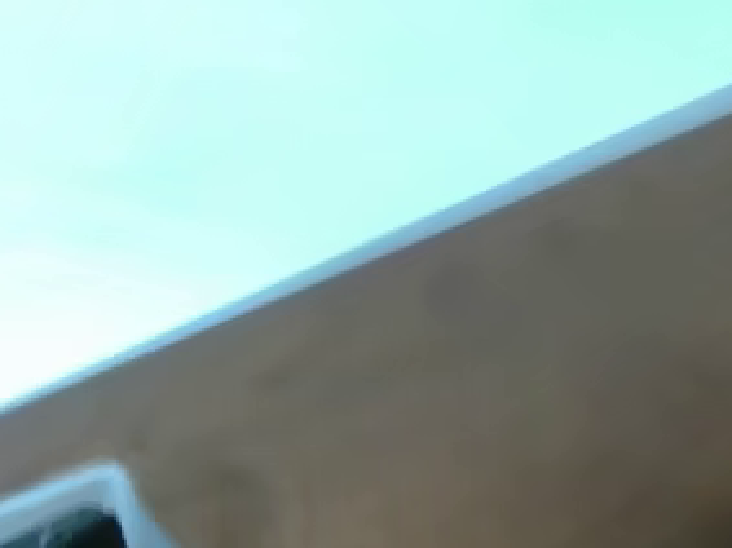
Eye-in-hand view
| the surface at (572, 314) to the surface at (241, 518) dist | 24.3 cm |
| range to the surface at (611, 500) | 42.4 cm |
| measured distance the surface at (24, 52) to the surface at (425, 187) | 27.5 cm |
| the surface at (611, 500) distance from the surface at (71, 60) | 42.9 cm |
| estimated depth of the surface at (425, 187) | 64.2 cm |
